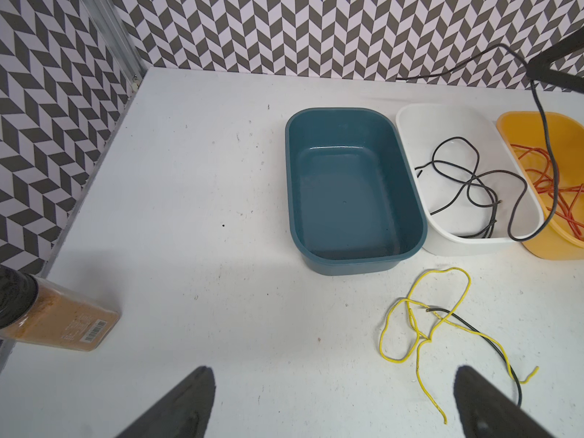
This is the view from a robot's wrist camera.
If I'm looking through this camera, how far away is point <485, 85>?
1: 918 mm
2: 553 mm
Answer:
2
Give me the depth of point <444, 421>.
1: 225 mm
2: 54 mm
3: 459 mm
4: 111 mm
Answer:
1
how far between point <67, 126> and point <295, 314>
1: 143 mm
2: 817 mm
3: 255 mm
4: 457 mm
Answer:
4
